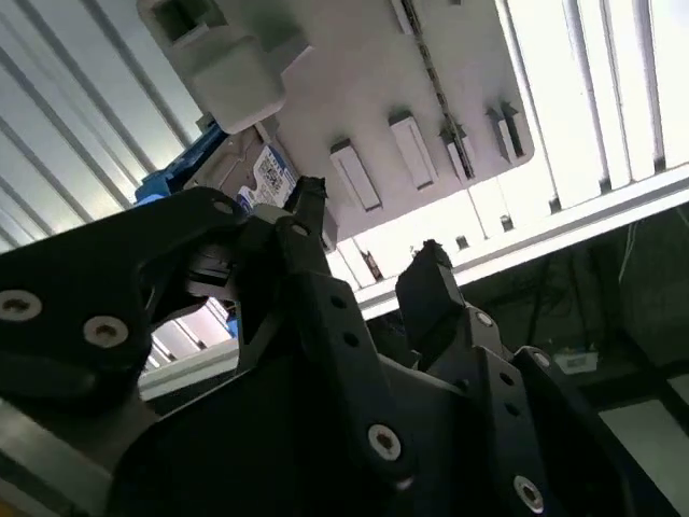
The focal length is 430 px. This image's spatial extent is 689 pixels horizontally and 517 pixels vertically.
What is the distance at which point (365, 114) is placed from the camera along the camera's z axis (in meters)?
0.304

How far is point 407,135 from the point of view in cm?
30.4

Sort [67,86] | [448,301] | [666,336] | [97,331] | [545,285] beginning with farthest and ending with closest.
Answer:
[666,336] > [545,285] > [67,86] > [448,301] > [97,331]

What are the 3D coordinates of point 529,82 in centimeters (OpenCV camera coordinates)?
(13.1, -12.2, 29.8)

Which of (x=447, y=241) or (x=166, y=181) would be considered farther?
(x=447, y=241)

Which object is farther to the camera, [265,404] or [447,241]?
[447,241]

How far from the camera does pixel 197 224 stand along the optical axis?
93 millimetres

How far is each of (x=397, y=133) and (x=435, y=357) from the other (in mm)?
217

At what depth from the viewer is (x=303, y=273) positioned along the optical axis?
92 mm

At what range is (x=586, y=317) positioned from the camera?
1.437 m

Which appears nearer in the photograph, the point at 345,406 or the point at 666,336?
the point at 345,406

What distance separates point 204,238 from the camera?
94 mm

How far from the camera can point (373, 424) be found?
0.211 feet

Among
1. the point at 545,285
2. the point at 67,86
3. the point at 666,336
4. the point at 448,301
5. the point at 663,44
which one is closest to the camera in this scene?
the point at 448,301

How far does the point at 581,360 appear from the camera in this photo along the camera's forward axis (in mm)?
1533

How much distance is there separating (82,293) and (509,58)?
0.302m

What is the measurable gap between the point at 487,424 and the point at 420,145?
255mm

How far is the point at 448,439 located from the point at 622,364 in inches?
70.86

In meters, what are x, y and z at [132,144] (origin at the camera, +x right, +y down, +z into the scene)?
(-0.163, -0.087, 0.330)

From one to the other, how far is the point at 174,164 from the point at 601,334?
1635 mm

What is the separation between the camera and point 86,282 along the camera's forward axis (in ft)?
0.220

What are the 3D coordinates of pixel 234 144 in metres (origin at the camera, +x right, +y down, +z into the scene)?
(-0.061, -0.063, 0.240)

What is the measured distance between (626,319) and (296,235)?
1.668 meters
